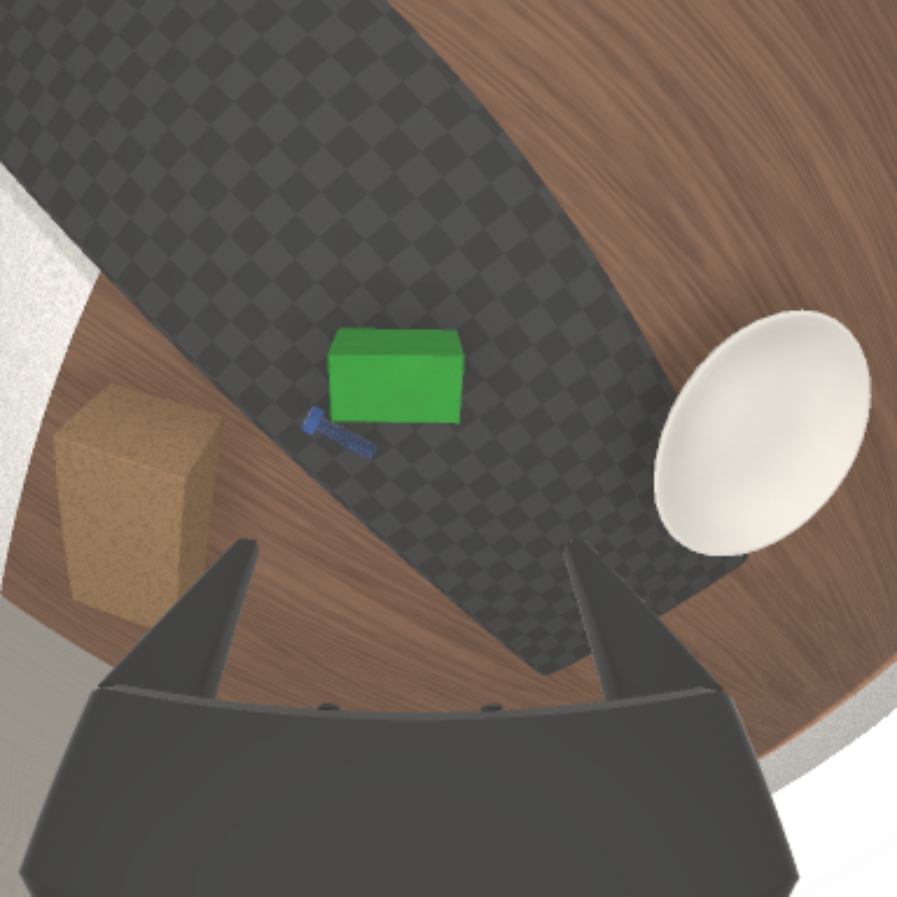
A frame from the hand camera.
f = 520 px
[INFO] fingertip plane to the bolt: 135mm
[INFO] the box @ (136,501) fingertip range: 172mm
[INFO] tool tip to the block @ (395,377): 104mm
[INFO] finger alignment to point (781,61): 217mm to the right, then 216mm up
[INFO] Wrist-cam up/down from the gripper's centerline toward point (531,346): up
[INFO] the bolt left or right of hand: left
